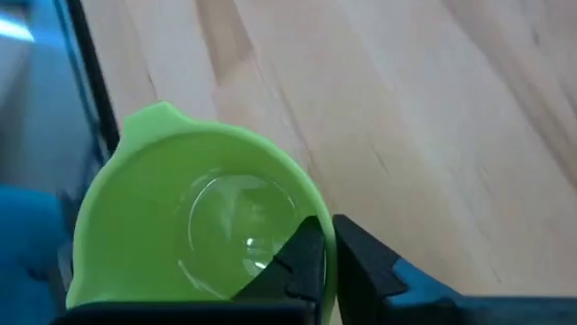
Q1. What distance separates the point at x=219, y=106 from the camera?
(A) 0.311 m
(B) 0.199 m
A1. B

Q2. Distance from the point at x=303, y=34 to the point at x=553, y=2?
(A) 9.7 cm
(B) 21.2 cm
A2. A

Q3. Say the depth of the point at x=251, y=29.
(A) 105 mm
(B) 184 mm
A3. B

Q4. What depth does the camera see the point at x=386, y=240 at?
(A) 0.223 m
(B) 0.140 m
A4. B

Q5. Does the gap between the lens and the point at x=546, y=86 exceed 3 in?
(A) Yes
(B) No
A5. A

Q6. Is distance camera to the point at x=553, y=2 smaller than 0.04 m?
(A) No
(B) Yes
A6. A

